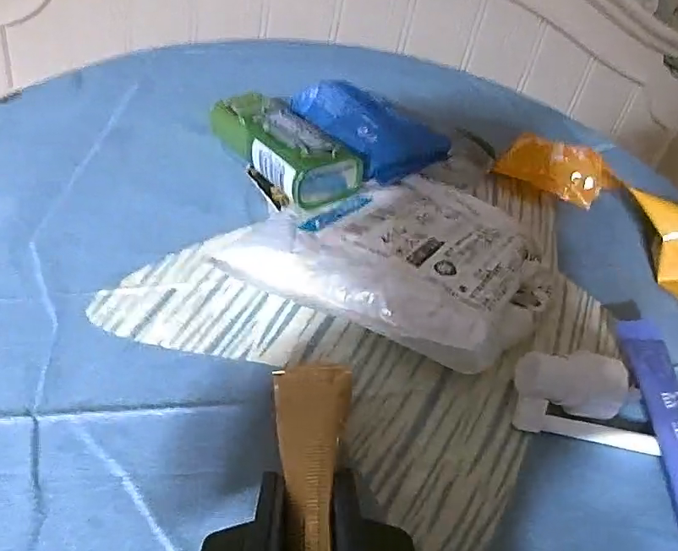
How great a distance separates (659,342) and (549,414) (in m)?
0.077

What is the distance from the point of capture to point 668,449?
0.500 ft

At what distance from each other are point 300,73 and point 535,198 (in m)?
0.156

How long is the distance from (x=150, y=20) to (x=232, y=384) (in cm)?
95.2

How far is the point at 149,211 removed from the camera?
194 millimetres

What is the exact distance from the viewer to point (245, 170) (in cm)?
22.5

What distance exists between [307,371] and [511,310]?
0.082 m

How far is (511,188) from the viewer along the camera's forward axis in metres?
0.262

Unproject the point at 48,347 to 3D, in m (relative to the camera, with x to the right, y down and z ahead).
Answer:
(-0.089, 0.020, 0.141)

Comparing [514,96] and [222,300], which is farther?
[514,96]

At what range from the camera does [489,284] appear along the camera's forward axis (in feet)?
0.592

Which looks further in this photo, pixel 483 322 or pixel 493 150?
pixel 493 150

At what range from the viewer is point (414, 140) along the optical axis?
8.83 inches

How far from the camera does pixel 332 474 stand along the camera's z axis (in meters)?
0.114

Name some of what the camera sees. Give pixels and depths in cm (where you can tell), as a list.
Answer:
- blue bag (371, 126): 22.6 cm
- clear plastic bag (405, 270)
- green package (295, 151): 20.4 cm
- orange wrapper (557, 168): 25.6 cm
- striped cloth (430, 464): 14.2 cm
- tan wrapper (309, 422): 12.7 cm

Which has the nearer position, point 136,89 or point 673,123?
point 136,89

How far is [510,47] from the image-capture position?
0.940 meters

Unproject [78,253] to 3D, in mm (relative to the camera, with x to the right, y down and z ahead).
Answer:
(-93, -10, 171)
